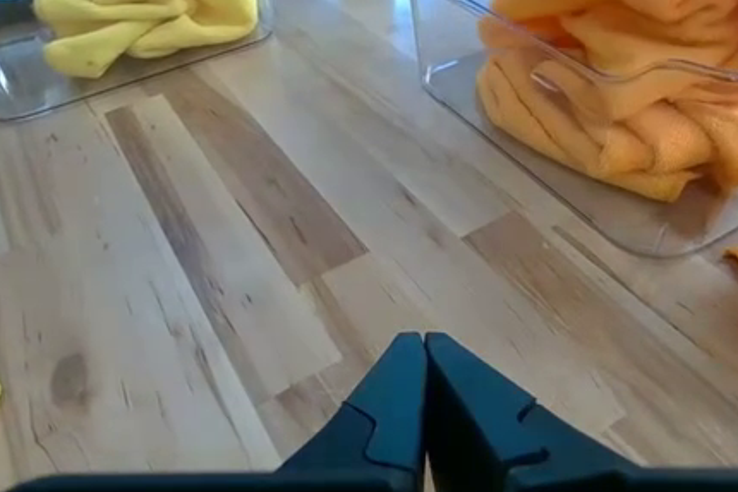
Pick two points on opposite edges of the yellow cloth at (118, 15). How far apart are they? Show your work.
Real size ≈ 16.0 cm
Edges: (36, 15), (256, 15)
Size in pixels = 256 - 36 = 220 px
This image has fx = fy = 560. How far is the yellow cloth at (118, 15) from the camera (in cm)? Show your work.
Distance = focal length · real size / size in pixels = 560 · 16.0 / 220 = 40.7 cm
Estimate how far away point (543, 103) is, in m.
0.32
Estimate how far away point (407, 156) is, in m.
0.35
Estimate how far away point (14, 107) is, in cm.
40.4
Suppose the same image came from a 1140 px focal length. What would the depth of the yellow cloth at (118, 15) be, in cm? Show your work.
Distance = focal length · real size / size in pixels = 1140 · 16.0 / 220 = 82.9 cm
